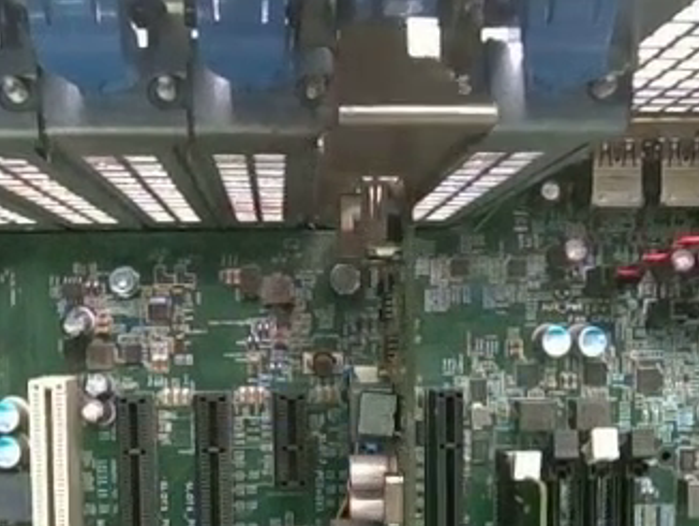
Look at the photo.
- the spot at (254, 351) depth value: 8.8 inches
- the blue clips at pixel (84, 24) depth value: 4.2 inches
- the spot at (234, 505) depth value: 8.6 inches
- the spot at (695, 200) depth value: 8.6 inches
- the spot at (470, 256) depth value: 9.1 inches
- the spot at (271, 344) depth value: 8.8 inches
